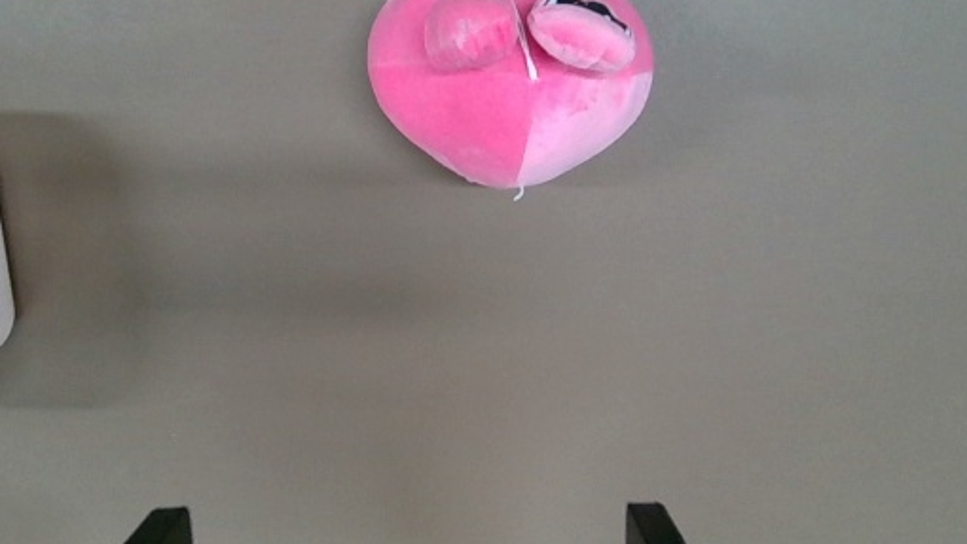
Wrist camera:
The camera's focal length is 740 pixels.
need to line up on the pink plush at (507, 57), how much each way
(Unit: inches) No need to be exact. Number only. Count right and up as positive.
+2, +5

The pink plush at (507, 57): still ahead of the fingertips after they advance 4in in the direction they face? (yes/no)
yes

